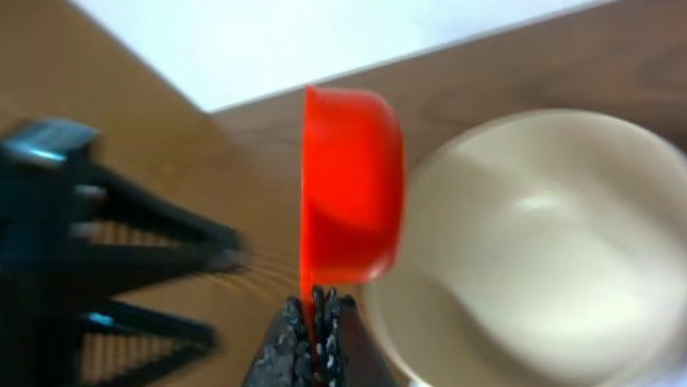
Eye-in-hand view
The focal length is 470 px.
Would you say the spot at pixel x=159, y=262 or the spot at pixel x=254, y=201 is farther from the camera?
the spot at pixel x=254, y=201
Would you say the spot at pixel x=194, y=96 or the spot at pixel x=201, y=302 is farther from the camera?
the spot at pixel x=194, y=96
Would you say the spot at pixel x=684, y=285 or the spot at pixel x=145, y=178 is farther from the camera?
the spot at pixel x=145, y=178
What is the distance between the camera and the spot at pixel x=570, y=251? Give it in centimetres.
approx. 28.8 centimeters
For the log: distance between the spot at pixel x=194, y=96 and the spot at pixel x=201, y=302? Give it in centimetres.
approx. 50.7 centimeters
